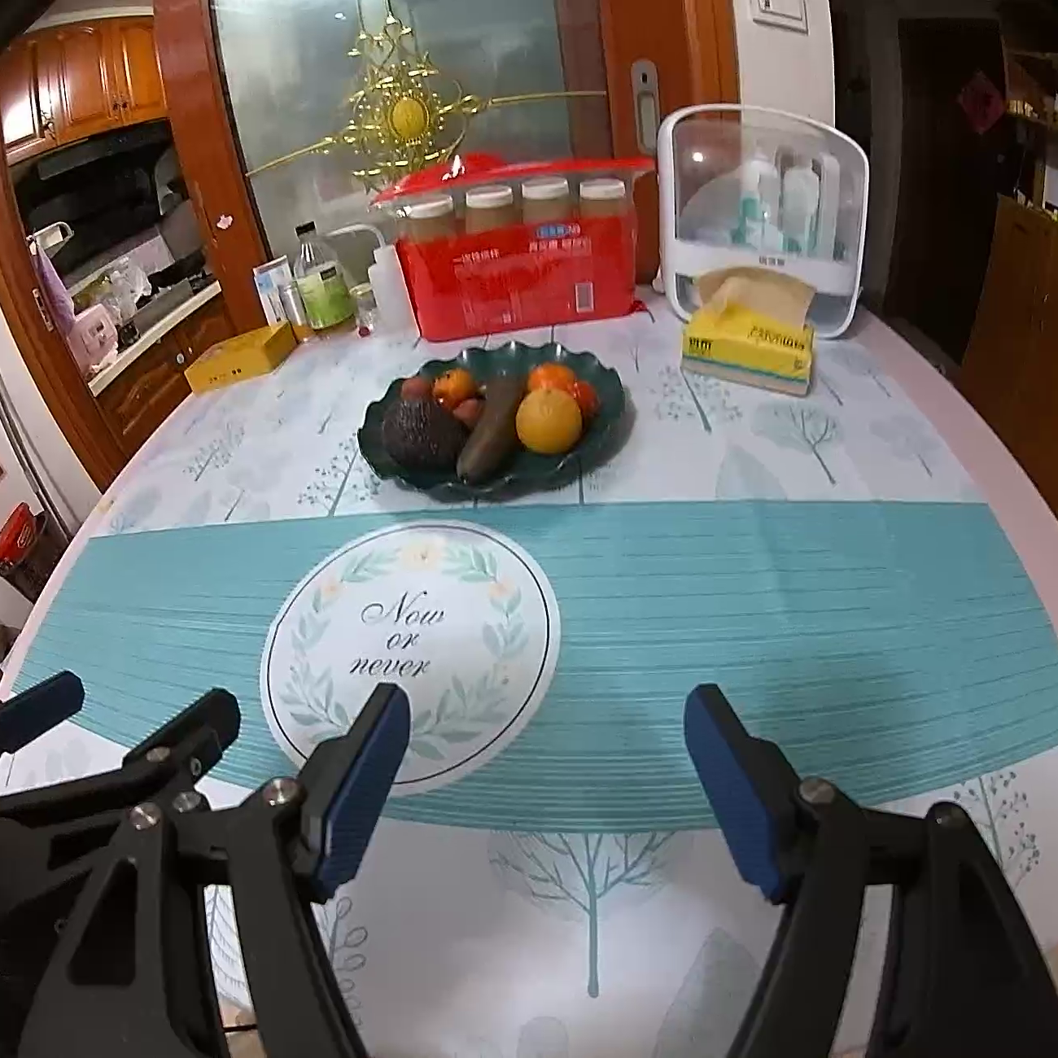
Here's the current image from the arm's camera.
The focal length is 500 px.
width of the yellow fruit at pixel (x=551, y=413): 5.1 cm
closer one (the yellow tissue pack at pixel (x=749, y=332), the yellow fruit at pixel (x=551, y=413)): the yellow fruit
